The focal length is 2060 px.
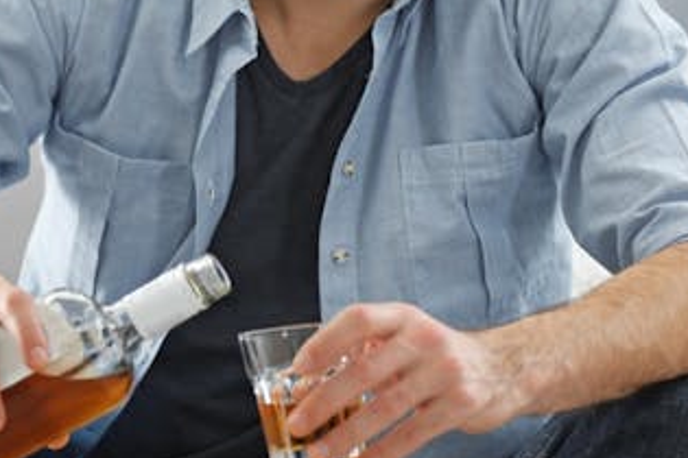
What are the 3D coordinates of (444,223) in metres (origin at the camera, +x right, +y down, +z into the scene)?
(0.08, 0.00, 1.68)

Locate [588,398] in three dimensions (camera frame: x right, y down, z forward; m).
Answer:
(0.16, 0.11, 1.39)

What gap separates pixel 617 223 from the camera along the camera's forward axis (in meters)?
1.59

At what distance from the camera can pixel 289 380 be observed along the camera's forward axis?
4.10 ft

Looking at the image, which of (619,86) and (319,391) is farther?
(619,86)

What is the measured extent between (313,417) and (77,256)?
1.75ft

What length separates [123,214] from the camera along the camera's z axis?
1.71 meters

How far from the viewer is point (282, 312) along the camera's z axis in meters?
1.69

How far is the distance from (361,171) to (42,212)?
12.4 inches

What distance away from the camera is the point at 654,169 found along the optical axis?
158 cm

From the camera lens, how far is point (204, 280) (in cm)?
116

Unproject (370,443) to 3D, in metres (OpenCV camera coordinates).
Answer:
(0.02, 0.13, 1.29)

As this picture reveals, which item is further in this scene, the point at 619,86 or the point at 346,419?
the point at 619,86

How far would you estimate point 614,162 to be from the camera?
1608 millimetres

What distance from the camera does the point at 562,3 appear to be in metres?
1.71

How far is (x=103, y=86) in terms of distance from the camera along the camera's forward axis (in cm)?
173

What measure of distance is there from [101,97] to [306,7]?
7.6 inches

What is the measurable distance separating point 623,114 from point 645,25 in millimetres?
99

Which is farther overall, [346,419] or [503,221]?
[503,221]

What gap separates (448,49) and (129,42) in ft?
0.88

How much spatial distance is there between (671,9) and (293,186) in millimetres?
1930
